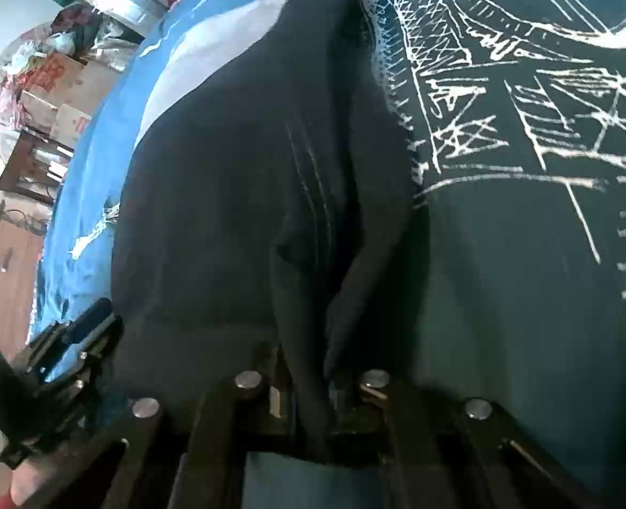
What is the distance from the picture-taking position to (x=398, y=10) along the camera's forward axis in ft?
0.446

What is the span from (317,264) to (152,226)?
0.368ft

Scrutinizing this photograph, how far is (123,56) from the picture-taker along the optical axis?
1.547 metres

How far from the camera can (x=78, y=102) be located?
1285 mm

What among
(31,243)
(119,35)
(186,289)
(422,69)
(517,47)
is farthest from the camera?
(119,35)

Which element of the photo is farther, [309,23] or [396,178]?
[309,23]

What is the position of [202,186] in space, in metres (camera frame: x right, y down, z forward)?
(-0.054, -0.033, 0.152)

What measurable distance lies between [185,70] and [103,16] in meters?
2.290

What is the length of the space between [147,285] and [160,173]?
66mm

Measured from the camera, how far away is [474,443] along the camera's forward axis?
62 mm

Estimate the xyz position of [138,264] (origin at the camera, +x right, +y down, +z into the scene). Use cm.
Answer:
(-10.2, 0.7, 17.4)

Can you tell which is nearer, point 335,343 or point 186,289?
point 335,343

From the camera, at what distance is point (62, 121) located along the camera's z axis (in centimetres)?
129.0

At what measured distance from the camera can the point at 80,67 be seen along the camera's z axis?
51.91 inches

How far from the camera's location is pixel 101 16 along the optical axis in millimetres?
1458

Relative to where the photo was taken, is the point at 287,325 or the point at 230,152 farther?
the point at 230,152

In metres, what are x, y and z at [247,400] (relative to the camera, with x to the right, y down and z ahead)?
(-0.017, 0.040, 0.082)

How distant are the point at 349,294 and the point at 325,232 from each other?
0.077 ft

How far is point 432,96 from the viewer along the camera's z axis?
0.369ft

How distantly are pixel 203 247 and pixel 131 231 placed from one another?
78mm

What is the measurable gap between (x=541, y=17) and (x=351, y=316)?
0.133m

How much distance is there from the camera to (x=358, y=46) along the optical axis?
0.481 ft

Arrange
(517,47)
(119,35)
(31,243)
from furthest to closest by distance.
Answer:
(119,35)
(31,243)
(517,47)
